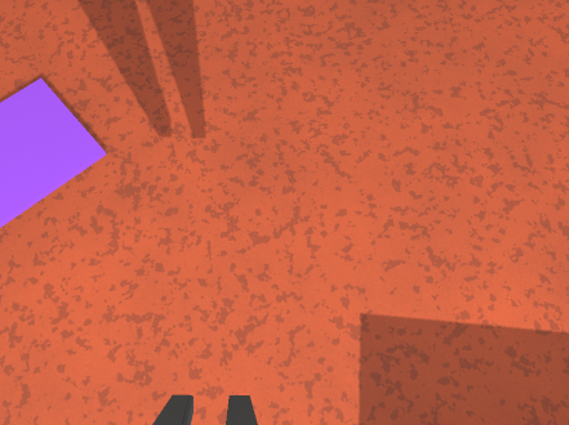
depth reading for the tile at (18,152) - 20.2 centimeters
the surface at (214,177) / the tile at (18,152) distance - 7.6 centimeters
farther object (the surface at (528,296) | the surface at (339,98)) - The surface at (339,98)
